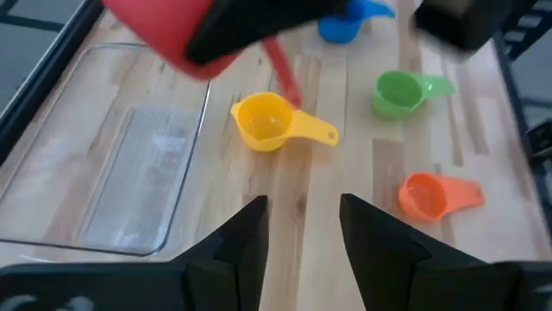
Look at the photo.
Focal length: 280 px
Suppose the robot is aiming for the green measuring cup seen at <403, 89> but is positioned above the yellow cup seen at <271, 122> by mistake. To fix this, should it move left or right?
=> Right
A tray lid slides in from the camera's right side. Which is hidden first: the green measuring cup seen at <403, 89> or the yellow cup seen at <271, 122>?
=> The green measuring cup
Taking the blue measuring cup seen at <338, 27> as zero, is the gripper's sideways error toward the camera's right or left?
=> Left
